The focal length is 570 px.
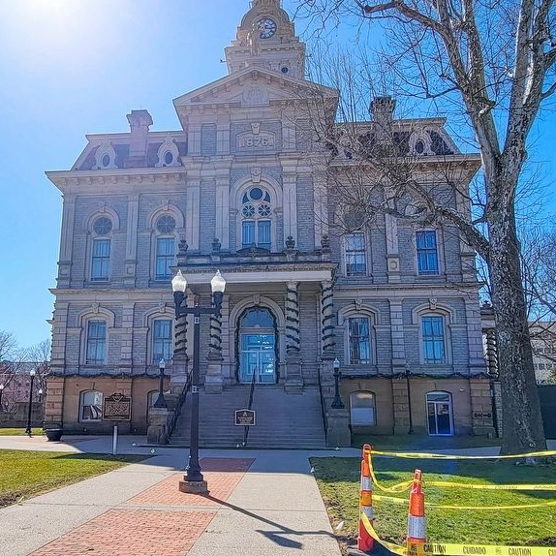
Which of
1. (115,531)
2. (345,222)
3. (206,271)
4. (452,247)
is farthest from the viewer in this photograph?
(452,247)

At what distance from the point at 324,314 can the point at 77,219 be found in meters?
14.6

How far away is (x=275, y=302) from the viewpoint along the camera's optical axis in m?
27.6

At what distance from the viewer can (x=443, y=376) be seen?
27.3 m

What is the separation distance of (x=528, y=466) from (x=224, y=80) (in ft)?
74.3

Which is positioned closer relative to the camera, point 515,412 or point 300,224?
point 515,412

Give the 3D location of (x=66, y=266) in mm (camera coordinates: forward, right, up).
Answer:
(29624, -11212, 602)

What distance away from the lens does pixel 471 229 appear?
14.3 m

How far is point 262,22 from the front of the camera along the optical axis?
1495 inches

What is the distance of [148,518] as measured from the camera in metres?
8.01

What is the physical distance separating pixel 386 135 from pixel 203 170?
15318 millimetres

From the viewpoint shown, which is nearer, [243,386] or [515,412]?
[515,412]

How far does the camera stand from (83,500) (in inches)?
369

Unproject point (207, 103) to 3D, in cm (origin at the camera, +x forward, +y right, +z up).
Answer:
(2854, -358, 892)

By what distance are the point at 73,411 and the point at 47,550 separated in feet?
76.6

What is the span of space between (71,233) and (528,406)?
24369mm

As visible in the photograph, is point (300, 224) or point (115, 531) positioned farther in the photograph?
point (300, 224)

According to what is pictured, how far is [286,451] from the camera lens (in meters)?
17.9

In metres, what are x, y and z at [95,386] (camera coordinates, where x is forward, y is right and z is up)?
(28.12, -9.12, -5.43)

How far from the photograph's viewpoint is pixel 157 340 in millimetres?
28812

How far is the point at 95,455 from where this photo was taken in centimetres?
1680

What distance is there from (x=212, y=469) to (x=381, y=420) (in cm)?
1512

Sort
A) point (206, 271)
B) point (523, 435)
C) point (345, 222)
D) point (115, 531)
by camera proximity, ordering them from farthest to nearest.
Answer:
point (206, 271)
point (345, 222)
point (523, 435)
point (115, 531)
